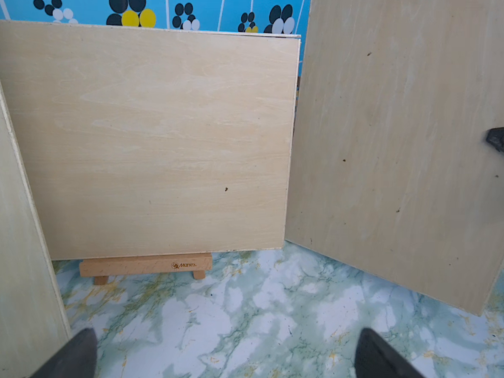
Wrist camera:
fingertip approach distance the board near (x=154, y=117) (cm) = 33.1
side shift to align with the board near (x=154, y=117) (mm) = left by 91
